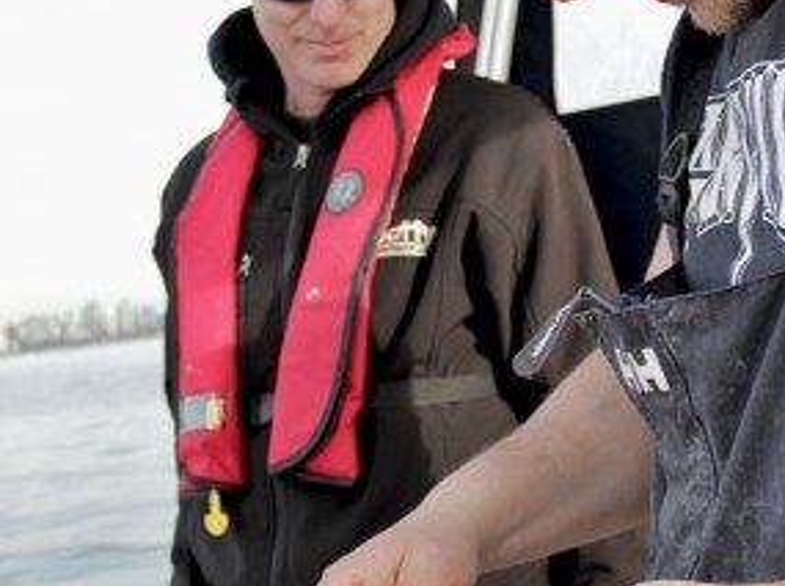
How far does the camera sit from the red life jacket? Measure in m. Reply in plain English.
The camera is separated from the red life jacket by 1.69m.

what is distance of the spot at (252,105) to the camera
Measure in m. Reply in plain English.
The distance from the camera to the spot at (252,105) comes out to 1.81m.

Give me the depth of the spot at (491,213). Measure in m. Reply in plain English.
The spot at (491,213) sits 1.69m from the camera.

